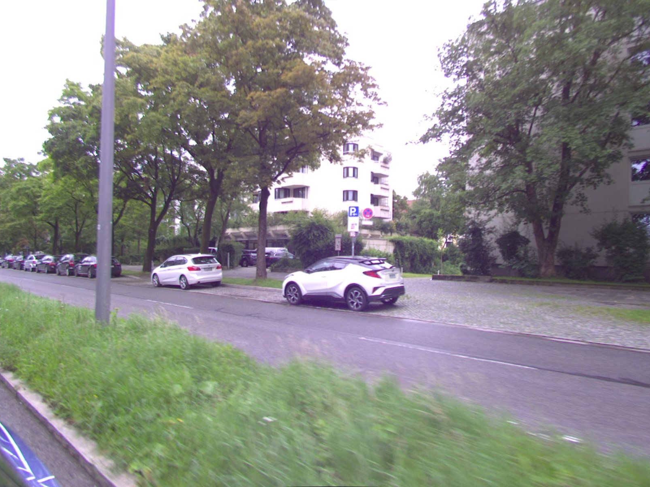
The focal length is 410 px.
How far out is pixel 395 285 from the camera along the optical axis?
11.5 meters

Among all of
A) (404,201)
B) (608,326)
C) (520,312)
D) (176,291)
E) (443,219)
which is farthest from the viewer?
(404,201)

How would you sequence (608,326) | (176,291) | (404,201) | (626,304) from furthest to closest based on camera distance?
(404,201) → (176,291) → (626,304) → (608,326)

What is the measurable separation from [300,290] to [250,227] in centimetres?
3437

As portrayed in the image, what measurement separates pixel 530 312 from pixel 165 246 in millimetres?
38480

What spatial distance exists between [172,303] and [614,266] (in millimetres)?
18064

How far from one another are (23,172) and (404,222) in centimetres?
4402

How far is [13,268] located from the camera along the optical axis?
41.9 meters

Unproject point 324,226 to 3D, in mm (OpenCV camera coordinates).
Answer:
(-32, -1171, 28236)

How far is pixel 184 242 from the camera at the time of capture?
1580 inches

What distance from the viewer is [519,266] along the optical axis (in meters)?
19.0

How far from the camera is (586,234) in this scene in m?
20.4

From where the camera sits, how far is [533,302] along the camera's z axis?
39.8ft

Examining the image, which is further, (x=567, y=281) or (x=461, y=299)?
(x=567, y=281)

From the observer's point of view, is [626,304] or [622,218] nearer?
[626,304]

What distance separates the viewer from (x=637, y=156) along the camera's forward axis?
19.1 meters

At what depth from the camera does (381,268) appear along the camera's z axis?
11.3 metres

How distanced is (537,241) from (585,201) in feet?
9.79

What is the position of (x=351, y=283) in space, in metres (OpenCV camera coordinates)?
(0.76, 1.10, 11.51)

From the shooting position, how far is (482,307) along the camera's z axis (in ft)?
37.9

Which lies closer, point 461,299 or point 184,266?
point 461,299

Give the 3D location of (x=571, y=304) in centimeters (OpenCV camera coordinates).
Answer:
(717, 172, 1161)

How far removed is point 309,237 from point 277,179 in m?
9.48
